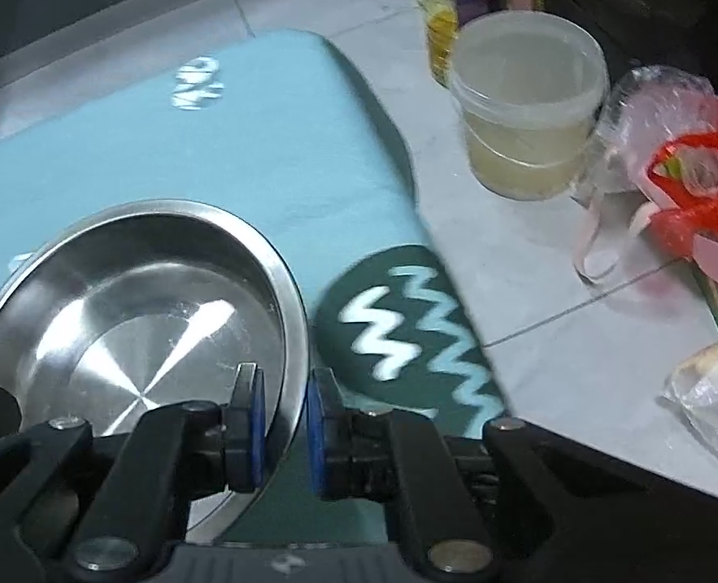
Can you tell how far the surface at (321,174) is from the camera? Give it in m. Approx. 0.289m
Estimate how far from the lens the surface at (63,387) is. Give it in m. Approx. 0.174m
nearer the camera? the surface at (278,49) or the surface at (566,403) The surface at (278,49)
How far off is the surface at (63,387) from the surface at (309,110)? Give it in m. Approx. 0.203m
What depth would a depth sensor at the camera report for the surface at (350,279)? Give it in m. Approx. 0.254m
So which is further, the surface at (107,351) or the surface at (309,110)? The surface at (309,110)
